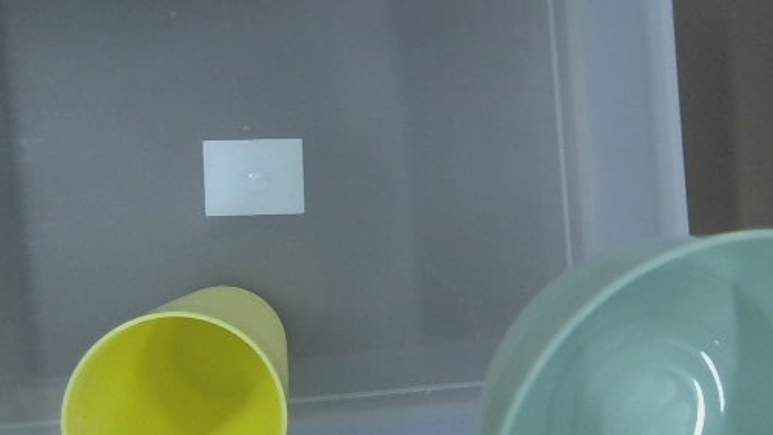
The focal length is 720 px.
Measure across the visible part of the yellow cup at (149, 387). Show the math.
Real size ≈ 7.3 cm
Edge pixels: (67, 387), (287, 387)
Apparent size = 287 − 67 = 220 px
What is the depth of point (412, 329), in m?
0.33
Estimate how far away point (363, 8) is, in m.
0.33
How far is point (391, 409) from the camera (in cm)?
33.1
